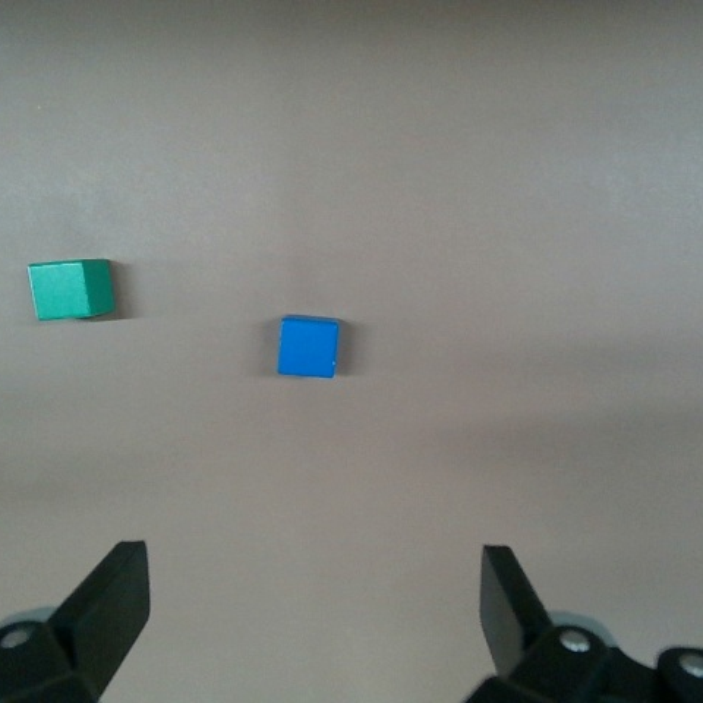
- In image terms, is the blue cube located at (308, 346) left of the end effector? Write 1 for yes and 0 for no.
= 1
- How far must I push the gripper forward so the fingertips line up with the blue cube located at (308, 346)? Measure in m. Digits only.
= 0.337
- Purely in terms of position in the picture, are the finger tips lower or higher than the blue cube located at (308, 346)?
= lower
